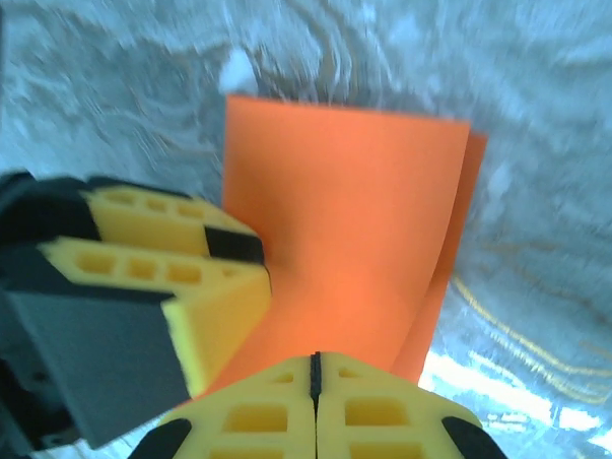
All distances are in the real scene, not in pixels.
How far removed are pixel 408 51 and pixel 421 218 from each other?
0.166 feet

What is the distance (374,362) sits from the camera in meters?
0.137

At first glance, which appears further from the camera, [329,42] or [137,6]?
[137,6]

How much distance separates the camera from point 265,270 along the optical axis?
0.432 feet

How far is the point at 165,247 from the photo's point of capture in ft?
0.473

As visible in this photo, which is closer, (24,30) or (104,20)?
(104,20)

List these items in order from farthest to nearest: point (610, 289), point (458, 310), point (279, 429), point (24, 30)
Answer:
point (24, 30), point (458, 310), point (610, 289), point (279, 429)

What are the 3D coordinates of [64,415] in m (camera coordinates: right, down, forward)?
(-0.073, 0.056, 0.120)

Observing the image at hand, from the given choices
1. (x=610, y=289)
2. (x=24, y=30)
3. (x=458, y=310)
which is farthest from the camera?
(x=24, y=30)

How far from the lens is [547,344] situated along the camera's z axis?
107 millimetres

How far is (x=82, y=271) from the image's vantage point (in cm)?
10.3

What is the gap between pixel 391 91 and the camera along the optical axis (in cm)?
12.2

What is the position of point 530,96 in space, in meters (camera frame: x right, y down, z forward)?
(0.059, -0.035, 0.101)

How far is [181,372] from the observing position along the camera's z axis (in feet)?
0.367

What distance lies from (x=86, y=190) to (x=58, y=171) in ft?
0.449

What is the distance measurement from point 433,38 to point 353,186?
0.050 meters

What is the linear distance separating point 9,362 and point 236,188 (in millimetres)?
92

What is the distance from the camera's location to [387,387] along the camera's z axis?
0.073 m

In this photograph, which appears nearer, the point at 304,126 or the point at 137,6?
the point at 304,126

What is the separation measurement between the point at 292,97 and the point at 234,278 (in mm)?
68

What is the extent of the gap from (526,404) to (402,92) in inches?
3.87

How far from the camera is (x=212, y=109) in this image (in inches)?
6.54

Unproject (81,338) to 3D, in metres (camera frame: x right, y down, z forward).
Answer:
(-0.056, 0.027, 0.100)
